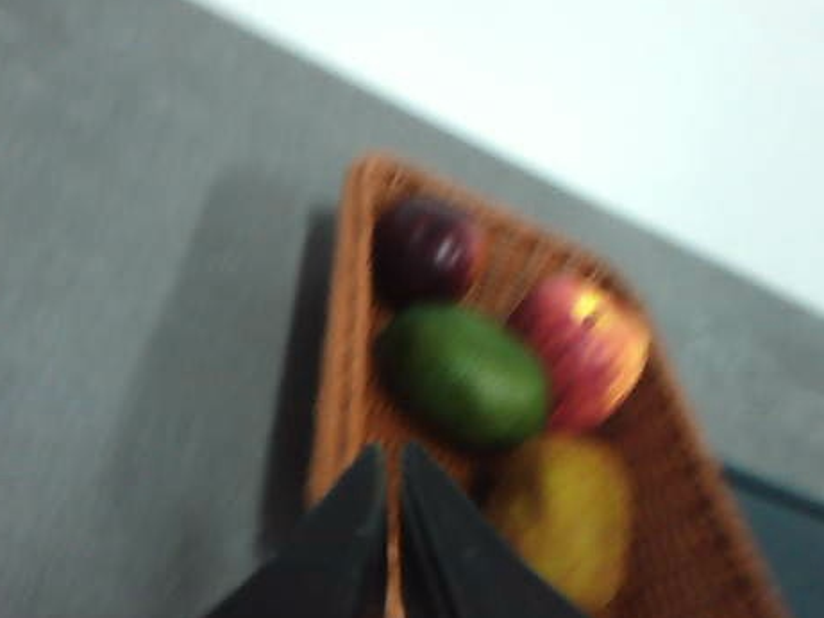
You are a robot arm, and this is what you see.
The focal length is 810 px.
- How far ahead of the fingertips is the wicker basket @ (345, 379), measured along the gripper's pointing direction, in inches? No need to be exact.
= 6
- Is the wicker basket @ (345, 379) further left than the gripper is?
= Yep
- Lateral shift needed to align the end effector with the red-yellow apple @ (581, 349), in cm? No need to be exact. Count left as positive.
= -9
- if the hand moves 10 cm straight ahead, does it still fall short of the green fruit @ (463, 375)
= Yep
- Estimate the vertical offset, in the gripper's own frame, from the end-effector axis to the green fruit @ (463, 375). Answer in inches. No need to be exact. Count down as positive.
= 4
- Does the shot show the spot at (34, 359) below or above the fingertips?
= Above
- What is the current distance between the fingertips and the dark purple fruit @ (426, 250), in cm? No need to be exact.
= 29
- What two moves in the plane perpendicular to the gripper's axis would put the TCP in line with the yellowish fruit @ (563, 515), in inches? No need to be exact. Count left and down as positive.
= [-2, 5]
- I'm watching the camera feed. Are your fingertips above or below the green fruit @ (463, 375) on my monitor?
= Below
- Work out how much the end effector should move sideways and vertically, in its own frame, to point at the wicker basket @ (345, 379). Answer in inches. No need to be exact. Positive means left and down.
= [1, 3]
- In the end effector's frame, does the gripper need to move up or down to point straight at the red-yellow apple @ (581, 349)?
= down
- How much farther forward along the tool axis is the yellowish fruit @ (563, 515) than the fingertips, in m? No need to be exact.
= 0.14
